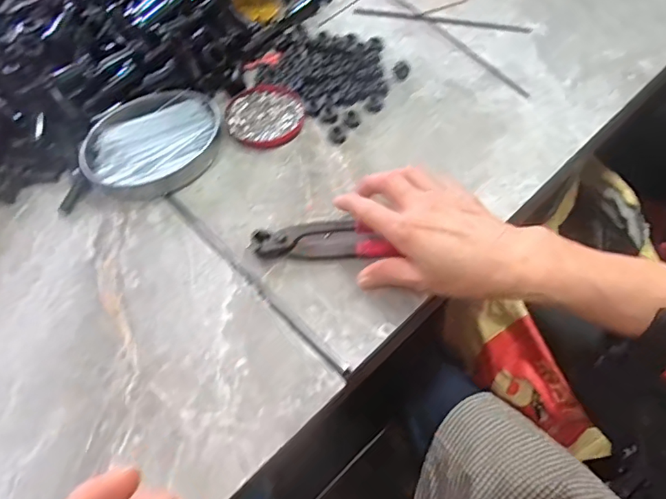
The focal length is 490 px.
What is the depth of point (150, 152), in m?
0.482
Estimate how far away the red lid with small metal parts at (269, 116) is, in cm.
51.9
